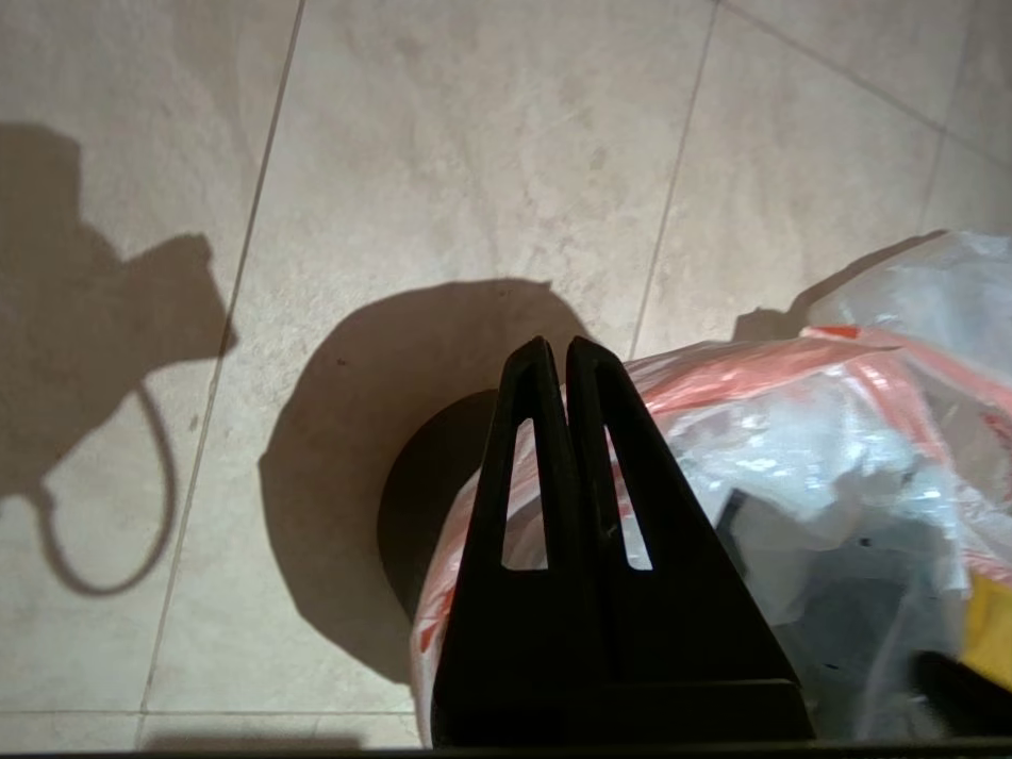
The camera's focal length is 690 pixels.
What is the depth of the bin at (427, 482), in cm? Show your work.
True size ≈ 14.6 cm
Endpoints: (386, 579), (465, 396)
Apparent size = √((465 - 386)² + (579 - 396)²) = 199 px
Distance from the camera = focal length × true size / apparent size = 690 × 14.6 / 199 = 50.6 cm
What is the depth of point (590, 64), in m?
0.523
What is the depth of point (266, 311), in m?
0.456
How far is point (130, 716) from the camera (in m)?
0.451
